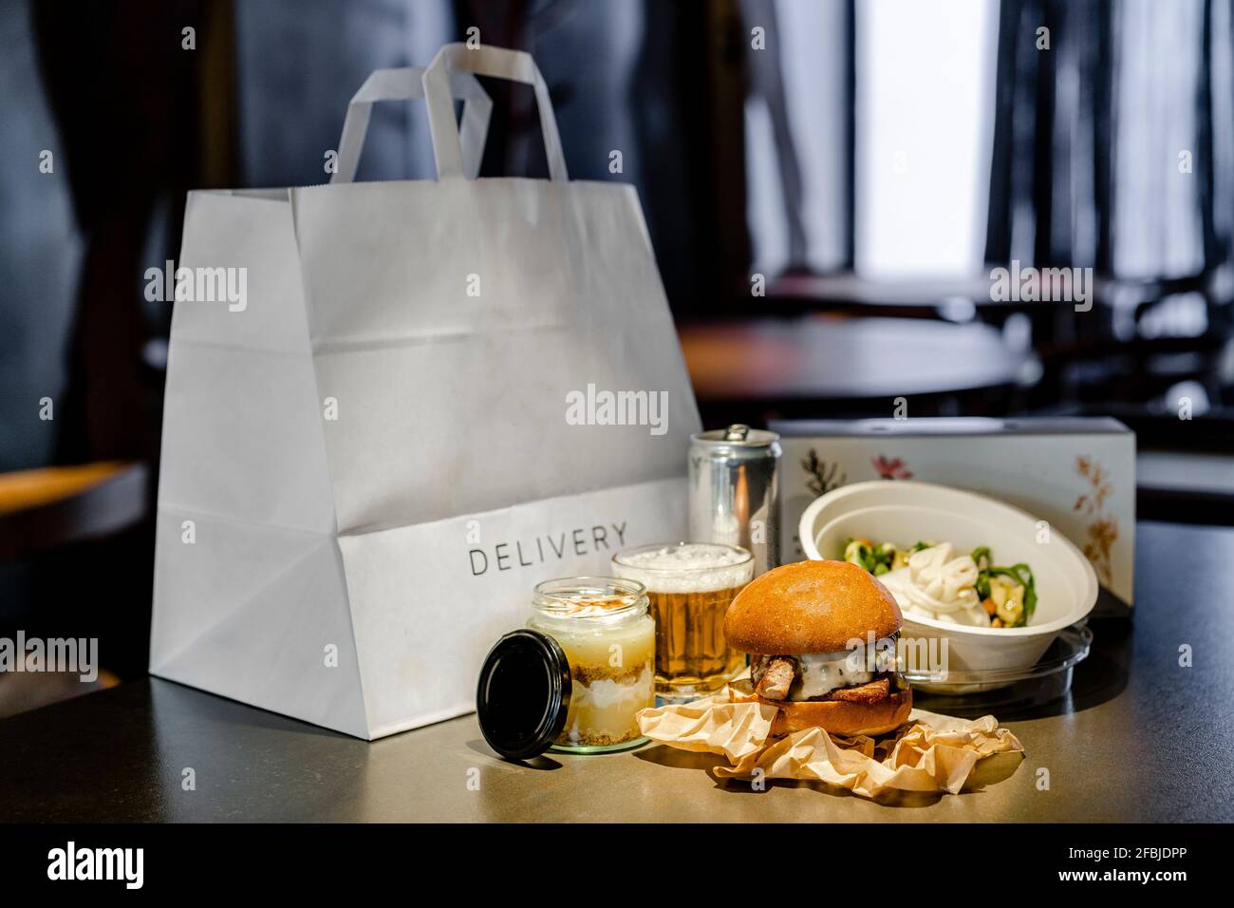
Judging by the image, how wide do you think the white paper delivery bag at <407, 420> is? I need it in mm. 338
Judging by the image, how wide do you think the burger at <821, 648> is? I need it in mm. 111
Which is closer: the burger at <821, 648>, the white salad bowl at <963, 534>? burger
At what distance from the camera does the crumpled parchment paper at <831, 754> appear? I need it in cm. 104.5
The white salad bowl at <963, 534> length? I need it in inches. 7.3
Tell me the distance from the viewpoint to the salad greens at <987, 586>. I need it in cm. 122.5
